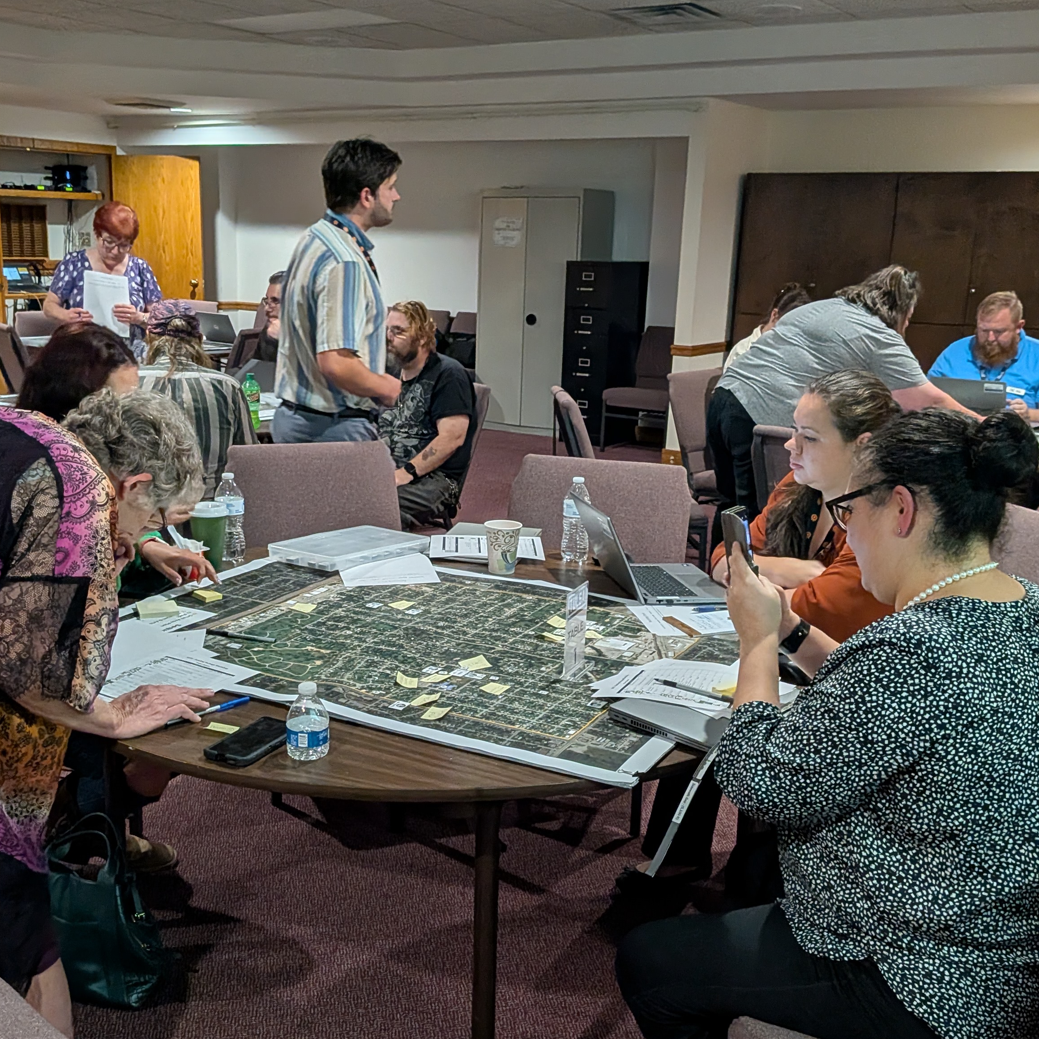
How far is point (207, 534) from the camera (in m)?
2.921
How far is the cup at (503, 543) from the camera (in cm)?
300.5
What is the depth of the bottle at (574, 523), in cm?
311.4
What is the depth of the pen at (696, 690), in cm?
219.0
